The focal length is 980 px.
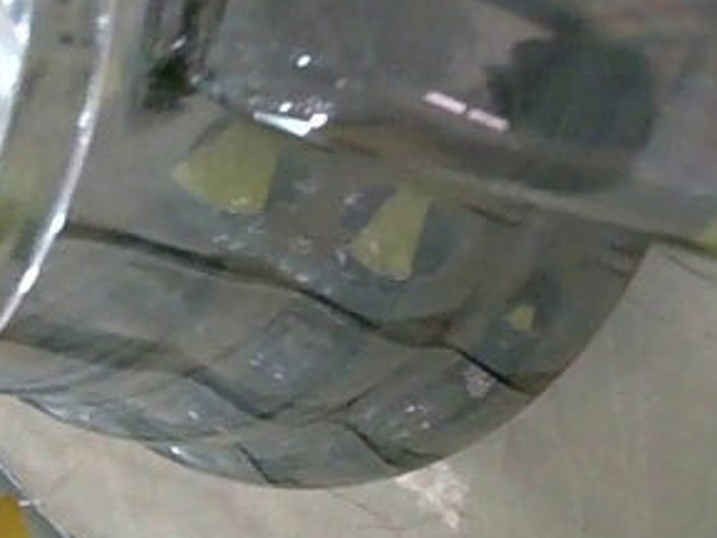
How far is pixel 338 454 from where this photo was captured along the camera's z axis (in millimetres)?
114

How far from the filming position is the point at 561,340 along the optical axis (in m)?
0.110

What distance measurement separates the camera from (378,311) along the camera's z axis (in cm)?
9.2

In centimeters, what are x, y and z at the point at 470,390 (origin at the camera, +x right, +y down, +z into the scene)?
(1.2, 1.3, 10.9)

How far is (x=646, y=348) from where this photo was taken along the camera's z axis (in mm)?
127

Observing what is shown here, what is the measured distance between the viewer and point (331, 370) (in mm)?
98

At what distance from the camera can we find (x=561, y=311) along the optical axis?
10.7 centimetres

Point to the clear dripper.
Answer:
(341, 298)

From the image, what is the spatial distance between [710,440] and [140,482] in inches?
3.67

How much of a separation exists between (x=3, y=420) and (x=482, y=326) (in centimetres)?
11.6

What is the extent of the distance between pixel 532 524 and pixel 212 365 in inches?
2.42

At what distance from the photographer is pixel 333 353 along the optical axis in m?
0.095

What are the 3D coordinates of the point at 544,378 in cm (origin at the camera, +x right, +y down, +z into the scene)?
(2.1, 1.2, 11.4)

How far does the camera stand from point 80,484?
174 millimetres
